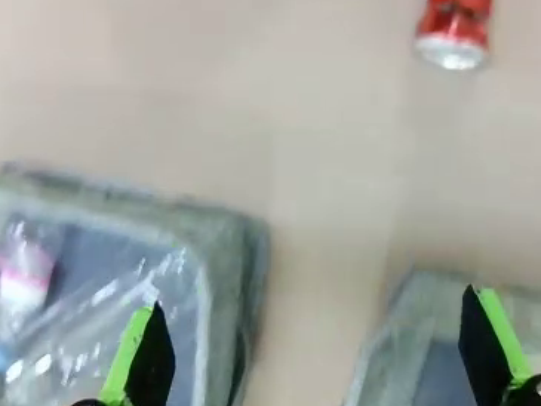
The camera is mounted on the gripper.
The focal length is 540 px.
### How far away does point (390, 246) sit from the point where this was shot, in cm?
38

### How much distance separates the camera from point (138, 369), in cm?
12

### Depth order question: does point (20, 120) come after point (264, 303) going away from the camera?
yes

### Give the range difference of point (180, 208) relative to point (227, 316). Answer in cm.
6

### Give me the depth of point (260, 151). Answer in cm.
41

